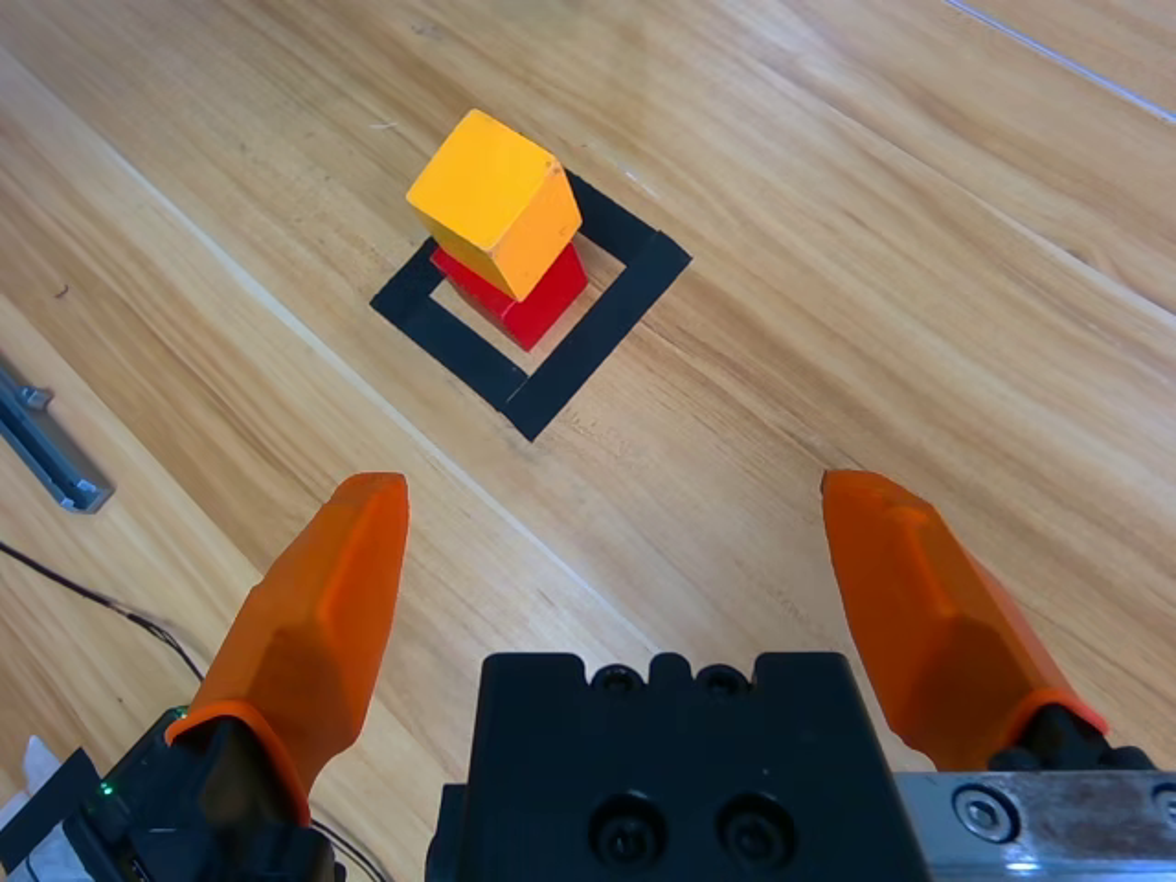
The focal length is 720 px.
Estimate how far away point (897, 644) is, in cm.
11.3
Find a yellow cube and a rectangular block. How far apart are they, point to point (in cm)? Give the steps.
Yellow cube: at (491, 197), depth ~ 23.1 cm
Rectangular block: at (528, 320), depth ~ 28.8 cm
Gap in the image plane ~ 3.0 cm
Depth gap = 28.8 - 23.1 = 5.7 cm
Distance = sqrt(gap in the image plane**2 + depth gap**2) = sqrt(3.0**2 + 5.7**2) = 6.4 cm
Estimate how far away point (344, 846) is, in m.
0.282
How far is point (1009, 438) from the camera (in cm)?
26.6
